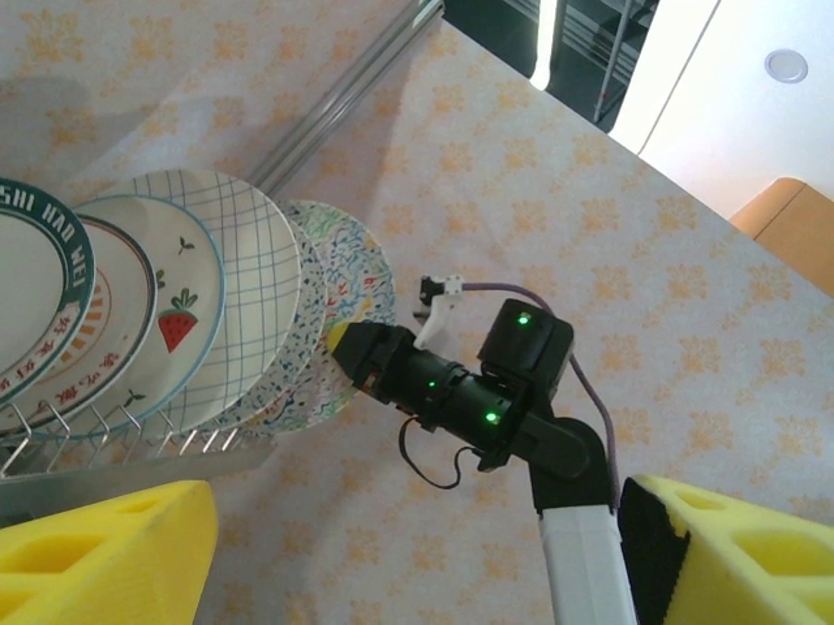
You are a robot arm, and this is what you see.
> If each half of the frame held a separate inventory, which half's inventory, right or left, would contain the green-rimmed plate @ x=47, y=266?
Left
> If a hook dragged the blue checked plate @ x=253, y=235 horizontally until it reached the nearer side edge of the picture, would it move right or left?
Left
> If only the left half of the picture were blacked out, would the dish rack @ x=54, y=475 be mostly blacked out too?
Yes
